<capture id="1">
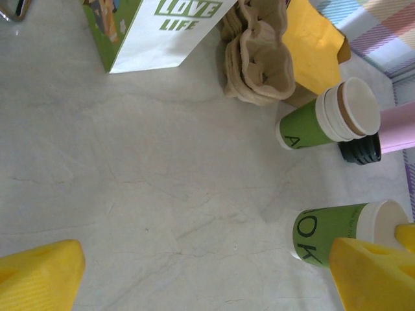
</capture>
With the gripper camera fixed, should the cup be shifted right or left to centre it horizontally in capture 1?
Left
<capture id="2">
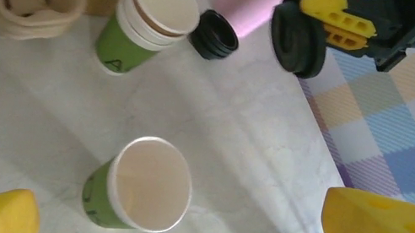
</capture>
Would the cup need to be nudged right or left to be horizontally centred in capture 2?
Right
